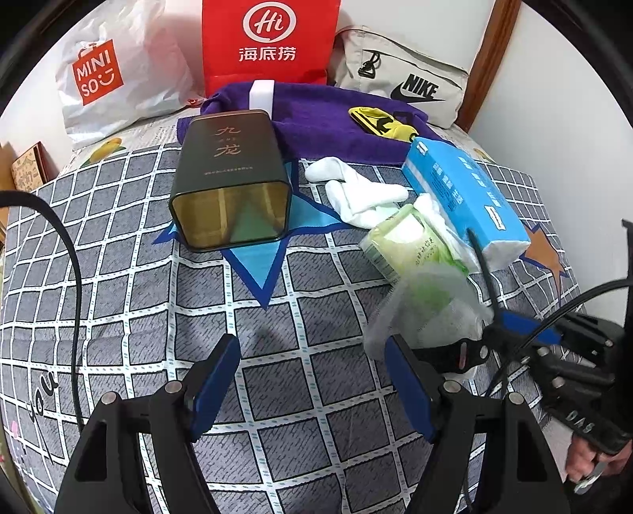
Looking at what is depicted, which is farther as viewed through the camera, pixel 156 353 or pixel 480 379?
pixel 480 379

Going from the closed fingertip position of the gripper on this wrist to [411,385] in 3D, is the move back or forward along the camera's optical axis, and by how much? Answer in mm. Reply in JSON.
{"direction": "back", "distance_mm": 50}

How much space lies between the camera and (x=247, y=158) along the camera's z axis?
14.4cm

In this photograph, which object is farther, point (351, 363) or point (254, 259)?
point (254, 259)

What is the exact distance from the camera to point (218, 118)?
0.173 metres

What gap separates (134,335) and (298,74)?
1.474 feet

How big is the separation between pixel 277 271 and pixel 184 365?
0.092 m

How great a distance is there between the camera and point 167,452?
0.139 feet

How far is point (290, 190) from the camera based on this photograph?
149 millimetres

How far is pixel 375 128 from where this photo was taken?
282 millimetres

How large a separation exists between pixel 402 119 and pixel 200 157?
0.312m

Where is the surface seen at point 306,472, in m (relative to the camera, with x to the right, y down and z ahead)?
(-0.003, 0.114, 0.106)

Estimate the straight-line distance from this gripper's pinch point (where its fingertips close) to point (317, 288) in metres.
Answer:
0.047

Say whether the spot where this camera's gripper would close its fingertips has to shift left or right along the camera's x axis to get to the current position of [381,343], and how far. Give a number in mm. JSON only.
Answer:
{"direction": "right", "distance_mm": 45}

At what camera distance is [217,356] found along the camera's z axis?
0.090m

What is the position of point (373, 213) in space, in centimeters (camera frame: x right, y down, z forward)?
(4.9, -4.9, 18.8)

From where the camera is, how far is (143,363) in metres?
0.119

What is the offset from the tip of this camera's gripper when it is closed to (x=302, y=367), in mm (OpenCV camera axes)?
(-6, 22, 12)

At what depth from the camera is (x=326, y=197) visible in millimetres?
220

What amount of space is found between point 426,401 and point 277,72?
475mm

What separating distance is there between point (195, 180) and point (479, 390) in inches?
10.19

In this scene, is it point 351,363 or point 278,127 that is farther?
point 278,127

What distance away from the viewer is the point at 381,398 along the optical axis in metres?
0.139

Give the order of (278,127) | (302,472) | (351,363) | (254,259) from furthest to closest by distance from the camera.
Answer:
(278,127) → (254,259) → (351,363) → (302,472)

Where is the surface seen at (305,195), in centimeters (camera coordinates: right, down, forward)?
(-0.6, -7.3, 21.8)

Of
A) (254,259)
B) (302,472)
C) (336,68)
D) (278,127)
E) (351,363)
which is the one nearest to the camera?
(302,472)

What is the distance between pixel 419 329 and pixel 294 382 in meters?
0.090
